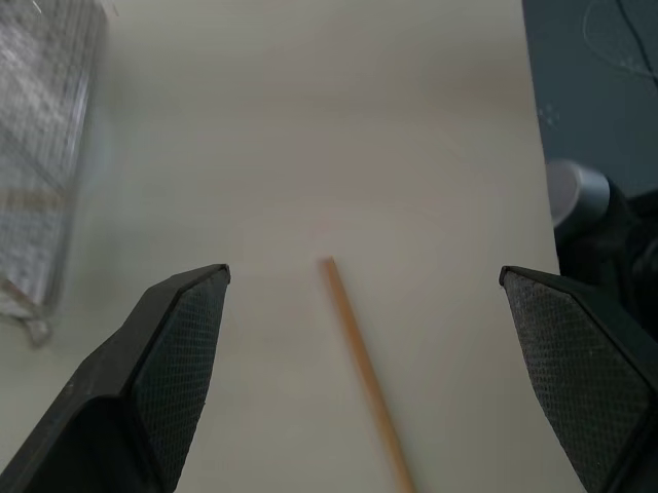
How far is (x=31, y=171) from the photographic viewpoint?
207mm

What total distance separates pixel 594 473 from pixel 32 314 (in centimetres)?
22.1

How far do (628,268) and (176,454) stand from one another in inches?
15.65

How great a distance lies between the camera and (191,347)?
0.077m

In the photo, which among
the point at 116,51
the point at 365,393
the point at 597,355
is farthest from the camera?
the point at 116,51

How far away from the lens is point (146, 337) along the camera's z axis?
0.212 ft

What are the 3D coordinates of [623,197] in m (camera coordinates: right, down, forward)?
(0.295, -0.053, 0.398)

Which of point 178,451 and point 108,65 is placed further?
point 108,65

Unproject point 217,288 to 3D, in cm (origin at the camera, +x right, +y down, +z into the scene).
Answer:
(-2.6, 0.9, 9.5)

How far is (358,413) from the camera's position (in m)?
0.192

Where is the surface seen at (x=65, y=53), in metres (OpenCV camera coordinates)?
(-0.145, -0.110, 0.223)

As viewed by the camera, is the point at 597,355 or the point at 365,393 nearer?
the point at 597,355

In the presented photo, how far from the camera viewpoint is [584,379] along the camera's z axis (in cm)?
7.1

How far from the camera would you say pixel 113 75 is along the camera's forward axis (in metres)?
0.243

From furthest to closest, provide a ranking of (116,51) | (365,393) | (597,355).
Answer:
1. (116,51)
2. (365,393)
3. (597,355)

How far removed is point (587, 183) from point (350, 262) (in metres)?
0.300

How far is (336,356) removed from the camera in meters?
0.200

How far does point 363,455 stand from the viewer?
0.608 ft

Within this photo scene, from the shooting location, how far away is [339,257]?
8.63 inches

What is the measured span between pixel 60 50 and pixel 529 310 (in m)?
0.261

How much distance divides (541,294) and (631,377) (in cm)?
2.7

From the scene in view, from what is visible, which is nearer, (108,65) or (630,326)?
(630,326)
